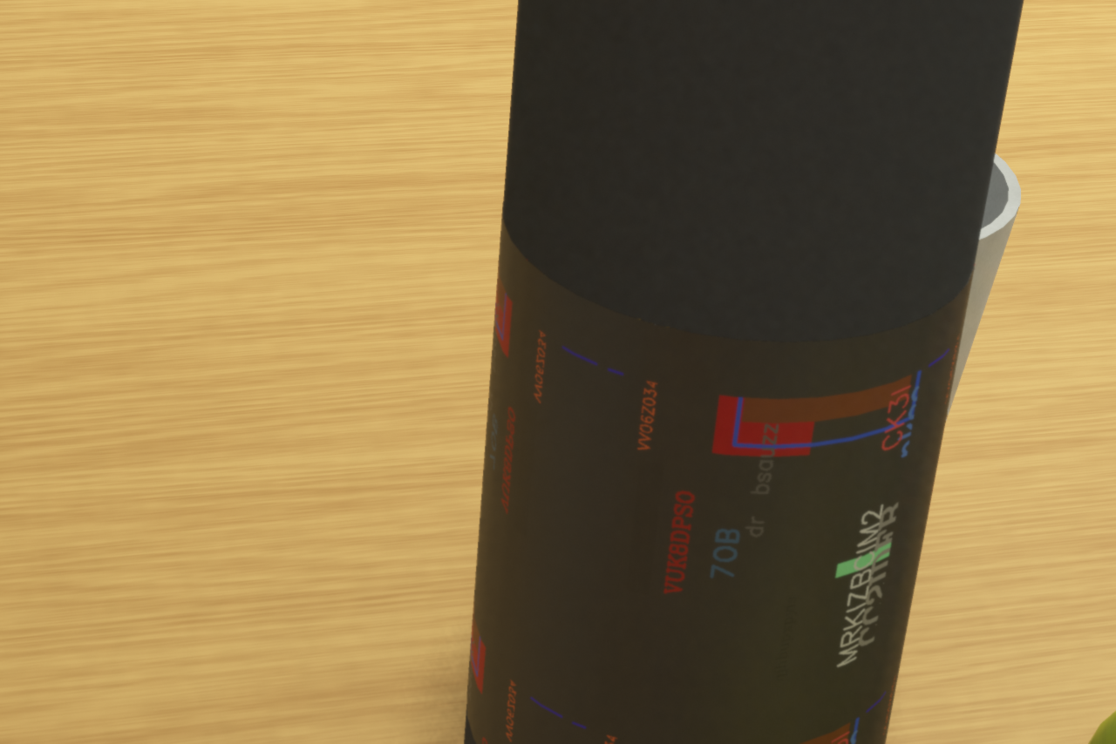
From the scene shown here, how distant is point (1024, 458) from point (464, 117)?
267 millimetres

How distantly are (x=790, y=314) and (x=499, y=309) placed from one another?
0.065m

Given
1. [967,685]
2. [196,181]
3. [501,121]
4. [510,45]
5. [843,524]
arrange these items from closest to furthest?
[843,524] → [967,685] → [196,181] → [501,121] → [510,45]

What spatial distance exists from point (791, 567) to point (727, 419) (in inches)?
1.37

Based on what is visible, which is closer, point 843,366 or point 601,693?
point 843,366

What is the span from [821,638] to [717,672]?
21 mm

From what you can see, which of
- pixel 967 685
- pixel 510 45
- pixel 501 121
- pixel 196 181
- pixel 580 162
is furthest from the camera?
pixel 510 45

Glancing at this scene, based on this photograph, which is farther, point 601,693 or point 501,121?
point 501,121

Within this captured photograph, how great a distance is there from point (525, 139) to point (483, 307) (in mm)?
314

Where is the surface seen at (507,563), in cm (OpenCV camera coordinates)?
(-1.0, 3.7, 45.4)

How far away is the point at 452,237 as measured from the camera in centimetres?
76.8

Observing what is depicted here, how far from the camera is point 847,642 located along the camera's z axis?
17.57 inches

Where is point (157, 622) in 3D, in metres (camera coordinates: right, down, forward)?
(-0.098, 0.061, 0.578)

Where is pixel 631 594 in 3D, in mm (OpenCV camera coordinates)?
(13, 41, 434)

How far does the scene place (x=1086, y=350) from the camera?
2.411 ft

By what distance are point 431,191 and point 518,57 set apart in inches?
14.99

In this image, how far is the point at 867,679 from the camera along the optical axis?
0.458 metres

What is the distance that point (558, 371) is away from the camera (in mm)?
423

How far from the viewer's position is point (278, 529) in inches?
24.28

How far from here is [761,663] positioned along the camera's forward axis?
439 mm

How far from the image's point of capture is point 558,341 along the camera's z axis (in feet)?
1.380

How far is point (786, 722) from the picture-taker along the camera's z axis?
44.9cm
